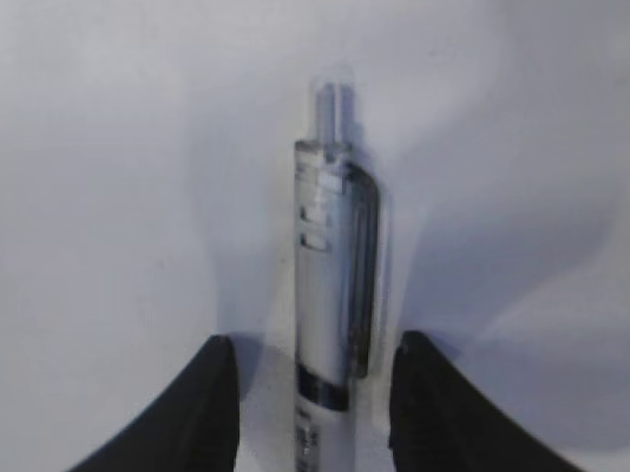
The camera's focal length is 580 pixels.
### In a straight line, how far is the silver pen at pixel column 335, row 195 from the fingertips? [centimeters] Format: JSON
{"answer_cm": 3.6}

